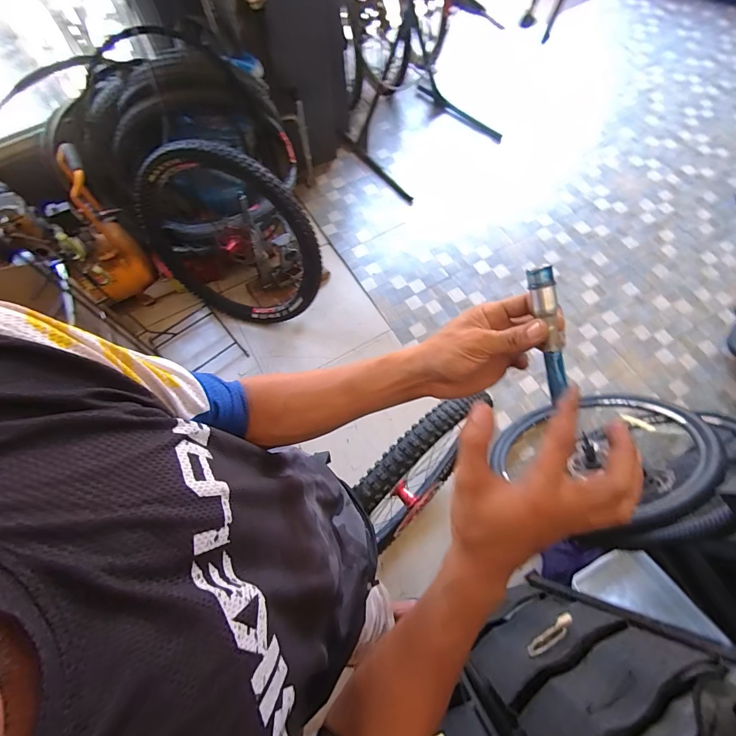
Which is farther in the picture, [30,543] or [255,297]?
[255,297]

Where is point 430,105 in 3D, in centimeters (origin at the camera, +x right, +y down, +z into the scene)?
(39.9, -168.0, 232.8)

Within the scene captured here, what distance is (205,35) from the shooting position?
1423mm

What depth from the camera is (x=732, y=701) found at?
1.523 feet

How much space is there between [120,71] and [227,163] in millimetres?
586

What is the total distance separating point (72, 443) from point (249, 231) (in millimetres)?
1388

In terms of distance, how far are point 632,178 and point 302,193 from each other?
1828mm

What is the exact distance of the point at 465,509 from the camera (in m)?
0.286

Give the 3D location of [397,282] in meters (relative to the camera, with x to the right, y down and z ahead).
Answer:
(0.140, -0.411, 1.751)

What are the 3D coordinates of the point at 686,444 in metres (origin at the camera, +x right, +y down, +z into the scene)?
(1.215, 0.291, 1.389)

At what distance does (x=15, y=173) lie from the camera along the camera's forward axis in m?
1.361

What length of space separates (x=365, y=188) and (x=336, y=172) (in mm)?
196

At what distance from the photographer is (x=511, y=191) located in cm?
202.4

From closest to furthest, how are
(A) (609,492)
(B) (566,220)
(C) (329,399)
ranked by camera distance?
(A) (609,492), (C) (329,399), (B) (566,220)

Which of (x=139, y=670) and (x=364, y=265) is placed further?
(x=364, y=265)

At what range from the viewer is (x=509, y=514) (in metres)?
0.276

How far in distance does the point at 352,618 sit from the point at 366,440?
1.000 meters

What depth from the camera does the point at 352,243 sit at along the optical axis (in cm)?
189.5

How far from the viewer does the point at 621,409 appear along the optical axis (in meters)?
1.335

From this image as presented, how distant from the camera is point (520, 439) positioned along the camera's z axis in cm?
29.0

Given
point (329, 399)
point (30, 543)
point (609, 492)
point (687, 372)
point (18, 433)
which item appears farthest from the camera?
point (687, 372)

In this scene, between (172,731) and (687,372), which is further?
(687,372)

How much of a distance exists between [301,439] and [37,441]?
0.260 meters
